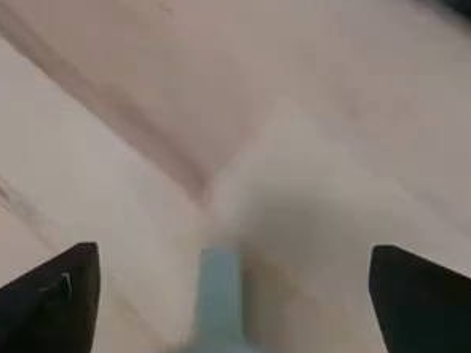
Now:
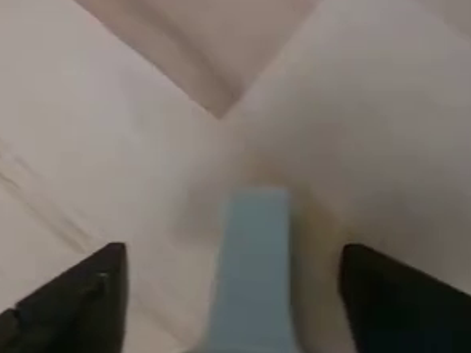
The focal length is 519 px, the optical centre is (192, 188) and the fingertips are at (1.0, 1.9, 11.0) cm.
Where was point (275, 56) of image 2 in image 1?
[232, 161]
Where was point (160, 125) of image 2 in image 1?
[156, 204]
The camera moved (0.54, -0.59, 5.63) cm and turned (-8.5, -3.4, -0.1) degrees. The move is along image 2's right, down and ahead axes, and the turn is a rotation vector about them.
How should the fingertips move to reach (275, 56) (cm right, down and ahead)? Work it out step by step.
Match in image 1: (232, 161)
Lens distortion: small
Without the rotation = (232, 161) rotated by (8.5, 3.4, 0.1) degrees = (264, 82)
Shift in y = 82 - 56 = 26 px
Pixels from centre = 82 - 188 = -106 px
Depth = (focal length × move down - pixels from centre × move ahead) / shift = (519 × (-0.59) - (-106) × 5.63) / 26 = (-306.21 - (-596.78)) / 26 = 290.57 / 26 = 11.2 cm
Right of the camera = (x - centre x) × depth / focal length = (275 - 192) × 11.2 / 519 = 1.8 cm
Down from the camera = (y - centre y) × depth / focal length = (56 - 188) × 11.2 / 519 = -2.8 cm
From the fingertips = (right, down, depth) - fingertips = (1.8, -2.8, 11.2) - (1.0, 1.9, 11.0) = (0.8, -4.7, 0.2) cm
Between the fingers? no
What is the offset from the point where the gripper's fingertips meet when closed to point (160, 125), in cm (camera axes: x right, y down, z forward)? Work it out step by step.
Match in image 1: (156, 204)
Lens distortion: small
Without the rotation = (156, 204) rotated by (8.5, 3.4, 0.1) degrees = (187, 127)
Shift in x = 187 - 160 = 27 px
Pixels from centre = 187 - 192 = -5 px
Depth = (focal length × move right - pixels from centre × move ahead) / shift = (519 × 0.54 - (-5) × 5.63) / 27 = (280.26 - (-28.15)) / 27 = 308.41 / 27 = 11.4 cm
Right of the camera = (x - centre x) × depth / focal length = (160 - 192) × 11.4 / 519 = -0.7 cm
Down from the camera = (y - centre y) × depth / focal length = (125 - 188) × 11.4 / 519 = -1.4 cm
From the fingertips = (right, down, depth) - fingertips = (-0.7, -1.4, 11.4) - (1.0, 1.9, 11.0) = (-1.7, -3.3, 0.4) cm
Between the fingers? no
